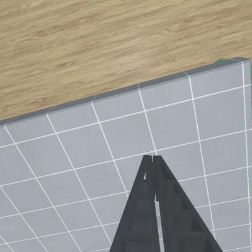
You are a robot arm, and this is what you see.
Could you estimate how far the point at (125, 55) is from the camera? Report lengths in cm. 80.1 centimeters.
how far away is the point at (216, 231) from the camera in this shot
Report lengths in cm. It's roughly 26.6 centimeters from the lens.
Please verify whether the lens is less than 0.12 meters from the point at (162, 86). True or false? False
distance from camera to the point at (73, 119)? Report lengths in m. Around 0.204 meters.
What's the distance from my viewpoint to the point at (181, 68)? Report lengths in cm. It's about 80.9 centimeters away.
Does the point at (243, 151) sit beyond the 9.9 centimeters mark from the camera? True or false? True
